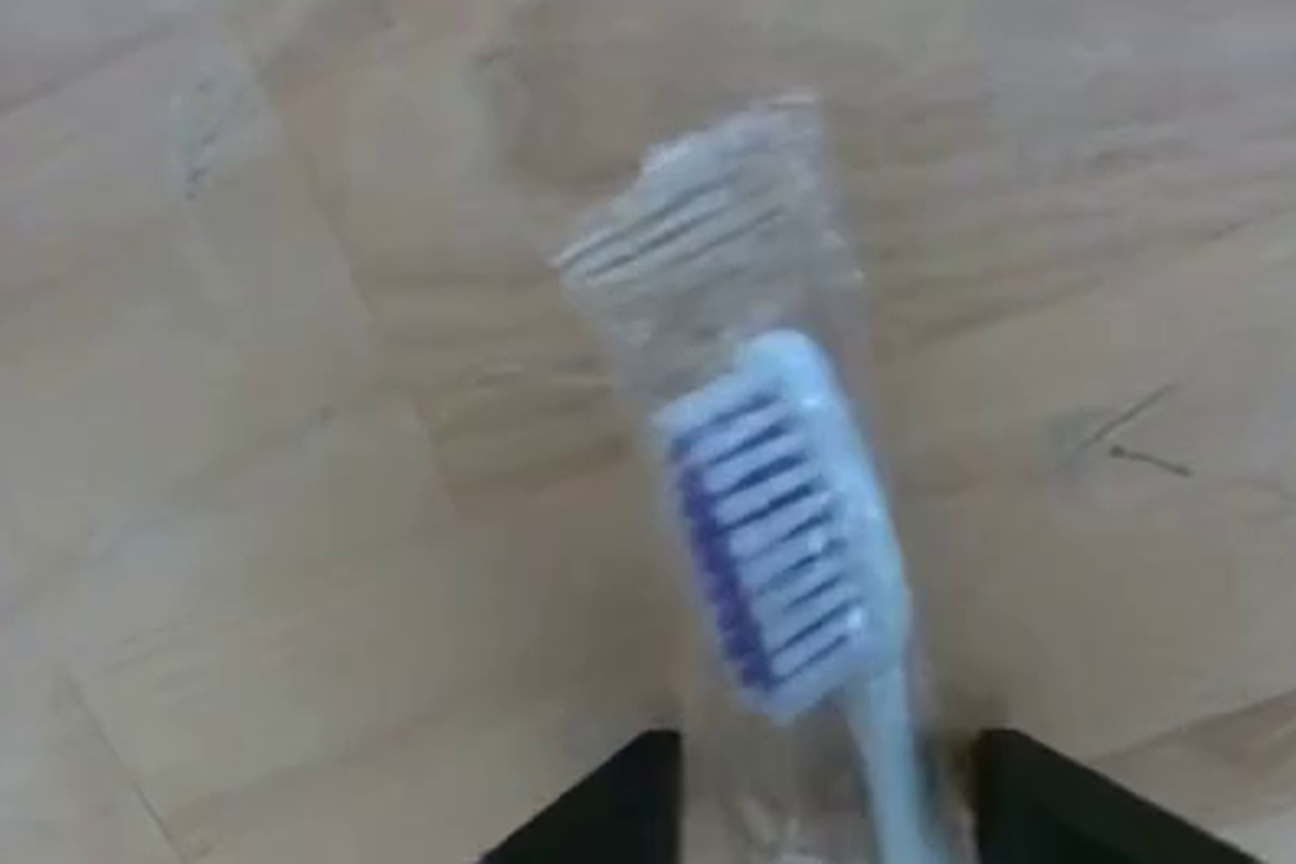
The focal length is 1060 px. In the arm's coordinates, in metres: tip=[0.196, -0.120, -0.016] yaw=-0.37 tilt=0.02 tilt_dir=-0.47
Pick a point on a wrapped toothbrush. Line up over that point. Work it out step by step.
Wrapped toothbrush: at (800, 603)
Spot straight below the gripper: (823, 764)
Offset right in the image ≈ -0.004 m
Offset up in the image ≈ 0.023 m
Image right, in the arm's axes = (cos(yaw), sin(yaw)) = (cos(-0.37), sin(-0.37)) = (0.932, -0.362)
Image up, in the arm's axes = (-sin(yaw), cos(yaw)) = (0.362, 0.932)
Move = offset right × image right + offset up × image up = -0.004 × (0.932, -0.362) + 0.023 × (0.362, 0.932) = (0.005, 0.023) m
New position = tip + move = (0.196, -0.120) + (0.005, 0.023) = (0.201, -0.097) m
Distance to move = √(0.005² + 0.023²) = 0.024 m
Lined up already (within 0.02 m)? 0.024 ≥ 0.02, so no
